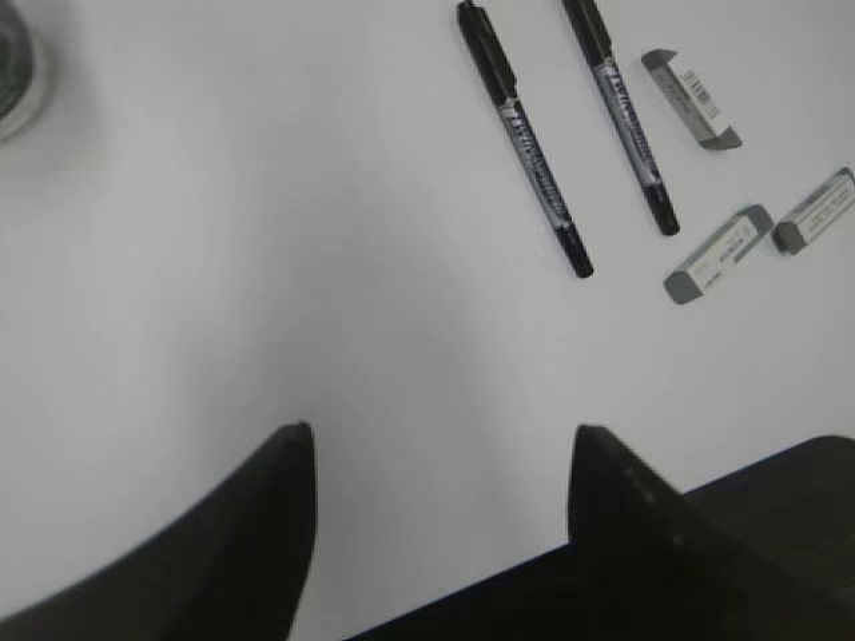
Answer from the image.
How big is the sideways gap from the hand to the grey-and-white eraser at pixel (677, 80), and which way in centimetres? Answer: Close to 11.6 cm right.
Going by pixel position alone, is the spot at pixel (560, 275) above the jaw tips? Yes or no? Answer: Yes.
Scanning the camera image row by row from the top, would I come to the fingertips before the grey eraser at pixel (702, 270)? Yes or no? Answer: No.
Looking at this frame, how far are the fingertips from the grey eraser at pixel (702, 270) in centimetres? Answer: 25.3 cm.
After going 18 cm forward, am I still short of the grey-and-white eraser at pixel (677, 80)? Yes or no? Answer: yes
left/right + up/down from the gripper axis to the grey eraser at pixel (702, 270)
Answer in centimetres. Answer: Move the gripper 13.2 cm right and 3.0 cm down.
